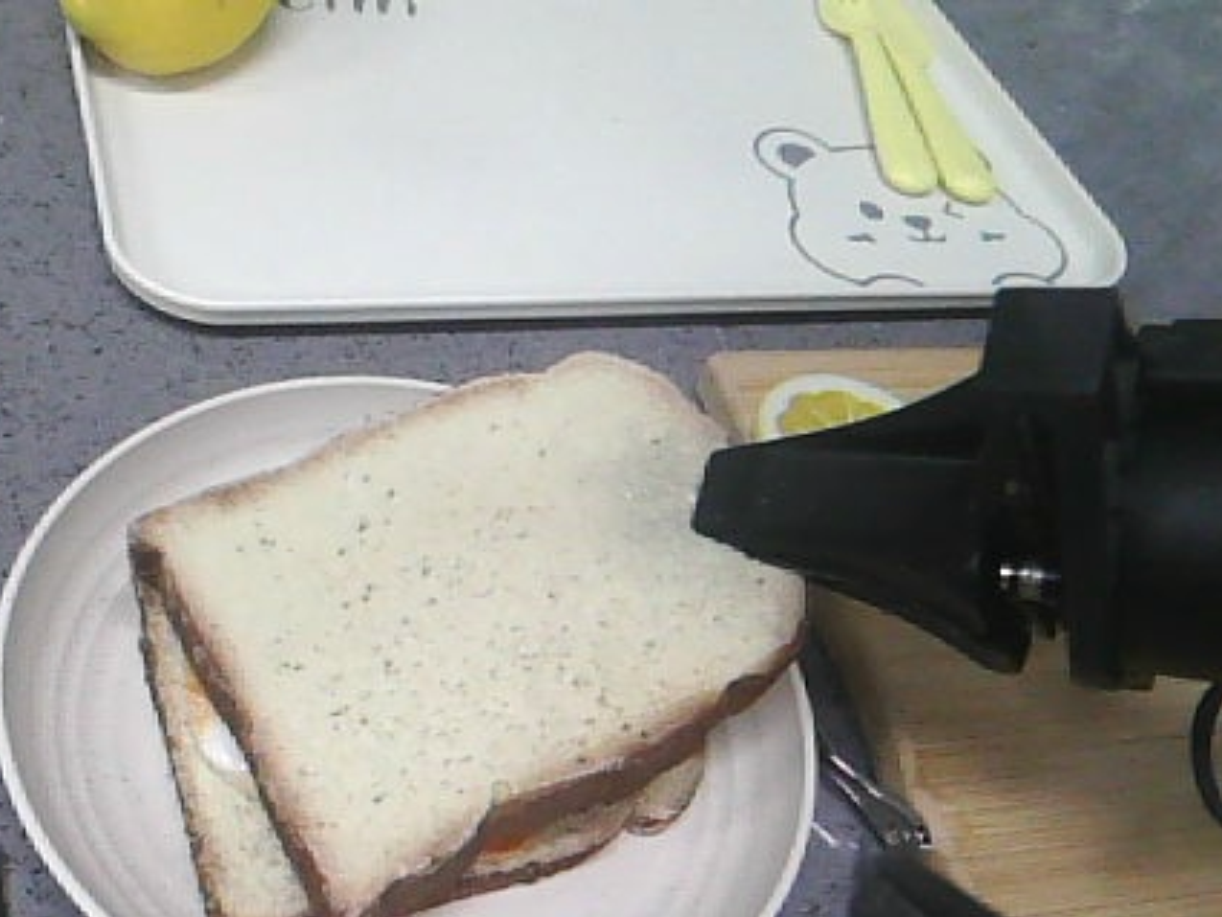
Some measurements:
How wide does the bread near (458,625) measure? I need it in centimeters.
12.4 cm.

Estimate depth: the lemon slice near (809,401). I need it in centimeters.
43.5 cm.

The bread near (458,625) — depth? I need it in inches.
12.6 in.

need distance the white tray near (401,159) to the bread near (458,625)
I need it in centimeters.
24.3 cm.

